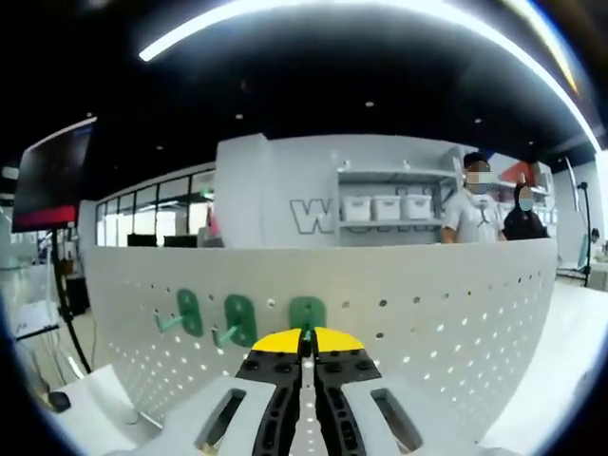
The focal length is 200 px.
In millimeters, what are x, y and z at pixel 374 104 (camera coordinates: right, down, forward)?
(860, -1685, 2089)

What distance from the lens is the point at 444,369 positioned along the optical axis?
120 mm

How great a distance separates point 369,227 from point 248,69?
2.412 meters

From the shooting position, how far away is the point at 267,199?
2707 millimetres

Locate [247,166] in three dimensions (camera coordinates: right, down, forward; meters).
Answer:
(-0.833, -0.945, 2.588)

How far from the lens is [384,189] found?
2505mm

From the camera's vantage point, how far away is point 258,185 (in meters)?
2.555

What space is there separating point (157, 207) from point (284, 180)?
10.170 ft

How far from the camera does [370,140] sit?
101.20 inches

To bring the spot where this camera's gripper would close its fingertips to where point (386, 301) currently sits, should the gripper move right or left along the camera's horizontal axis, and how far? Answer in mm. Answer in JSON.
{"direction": "right", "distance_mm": 43}

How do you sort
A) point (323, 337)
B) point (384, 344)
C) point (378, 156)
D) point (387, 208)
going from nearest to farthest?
point (323, 337), point (384, 344), point (387, 208), point (378, 156)

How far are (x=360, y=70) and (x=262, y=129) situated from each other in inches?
64.49

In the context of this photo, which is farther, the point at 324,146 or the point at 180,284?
the point at 324,146

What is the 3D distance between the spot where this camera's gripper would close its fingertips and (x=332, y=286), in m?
0.022

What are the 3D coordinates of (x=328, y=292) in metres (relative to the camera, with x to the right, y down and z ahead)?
(0.014, 0.038, 0.132)

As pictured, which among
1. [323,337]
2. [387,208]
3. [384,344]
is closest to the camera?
[323,337]

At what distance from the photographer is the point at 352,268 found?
130 millimetres

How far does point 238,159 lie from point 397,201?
7.062ft

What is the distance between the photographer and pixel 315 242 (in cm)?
264.9

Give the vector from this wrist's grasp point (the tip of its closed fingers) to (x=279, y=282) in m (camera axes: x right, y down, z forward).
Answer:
(-0.031, -0.023, 0.008)

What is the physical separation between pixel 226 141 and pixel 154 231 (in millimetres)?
2665

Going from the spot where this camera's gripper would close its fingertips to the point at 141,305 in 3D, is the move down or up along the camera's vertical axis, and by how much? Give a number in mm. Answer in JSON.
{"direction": "down", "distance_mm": 22}

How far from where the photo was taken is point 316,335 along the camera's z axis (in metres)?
0.101

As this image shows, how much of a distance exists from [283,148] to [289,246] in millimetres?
1413

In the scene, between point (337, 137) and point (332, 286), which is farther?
point (337, 137)

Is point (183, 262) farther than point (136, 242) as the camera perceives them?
No

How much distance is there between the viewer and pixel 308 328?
0.423 ft
